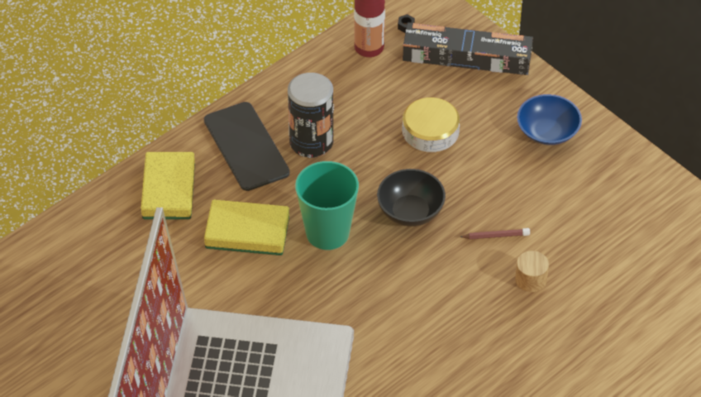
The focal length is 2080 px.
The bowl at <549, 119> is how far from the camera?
3.13m
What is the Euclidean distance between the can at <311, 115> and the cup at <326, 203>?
0.13m
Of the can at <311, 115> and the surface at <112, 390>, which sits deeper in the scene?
the can at <311, 115>
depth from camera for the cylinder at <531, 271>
2.90m
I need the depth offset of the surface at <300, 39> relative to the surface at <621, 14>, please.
1.02m
